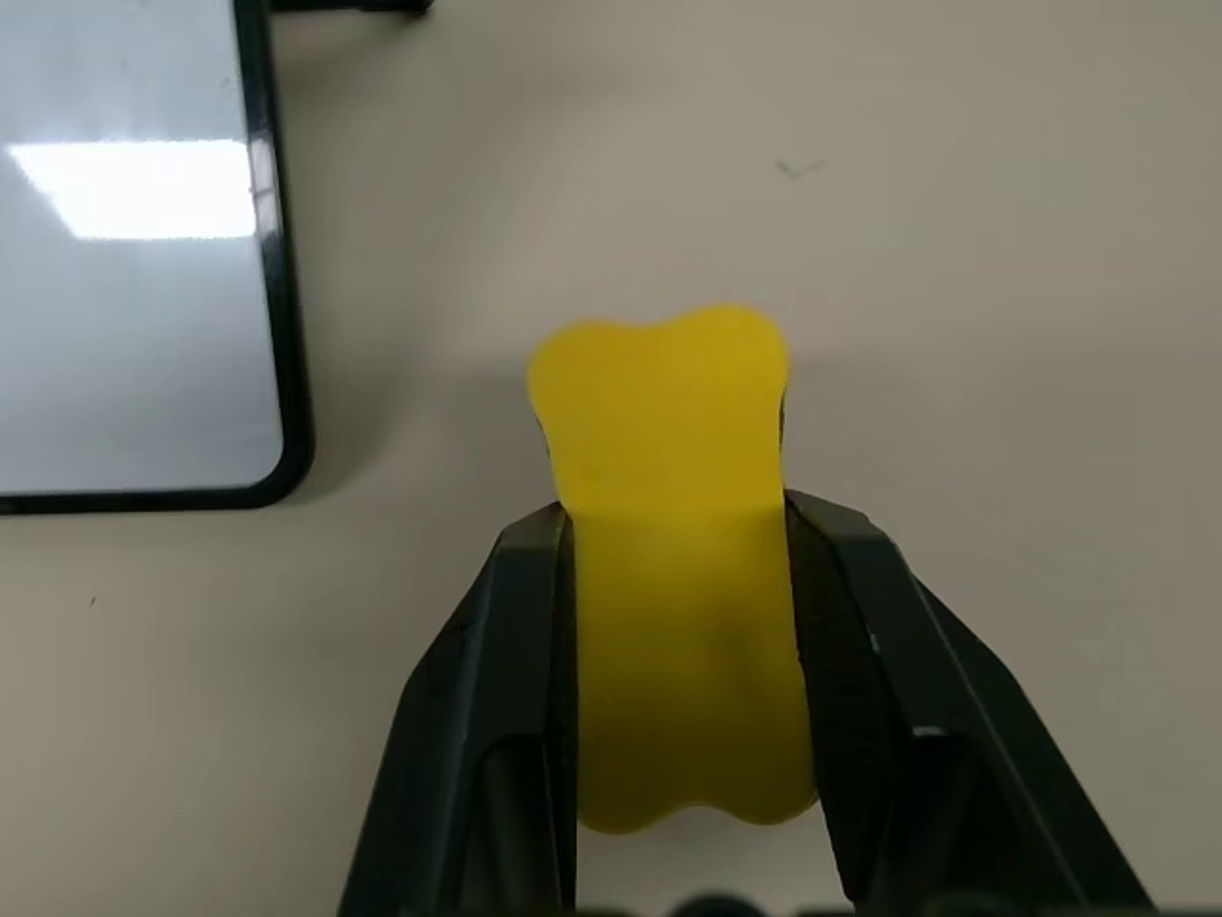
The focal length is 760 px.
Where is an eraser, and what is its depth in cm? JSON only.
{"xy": [669, 554], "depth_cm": 8.9}
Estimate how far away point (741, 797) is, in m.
0.083
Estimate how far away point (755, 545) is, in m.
0.089
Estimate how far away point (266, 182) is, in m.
0.128
